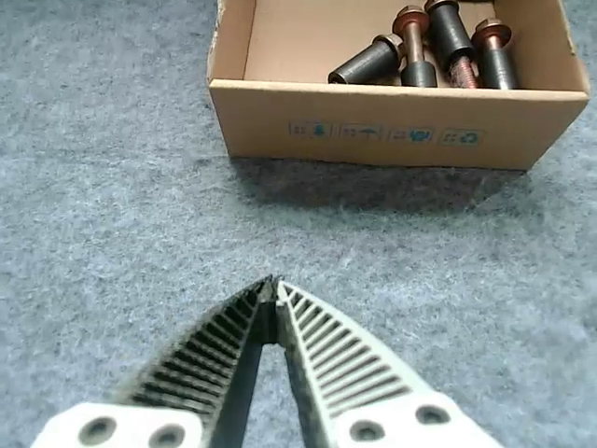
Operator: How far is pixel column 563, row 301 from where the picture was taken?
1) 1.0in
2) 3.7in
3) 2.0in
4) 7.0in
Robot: 4)
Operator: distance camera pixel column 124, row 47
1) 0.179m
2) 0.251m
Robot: 2)
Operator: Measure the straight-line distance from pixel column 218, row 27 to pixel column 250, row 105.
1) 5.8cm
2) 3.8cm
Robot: 2)
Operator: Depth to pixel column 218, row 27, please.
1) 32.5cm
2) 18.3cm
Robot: 2)
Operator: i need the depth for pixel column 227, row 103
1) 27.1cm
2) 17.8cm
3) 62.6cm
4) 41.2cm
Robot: 2)
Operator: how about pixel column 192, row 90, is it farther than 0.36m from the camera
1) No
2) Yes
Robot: 1)
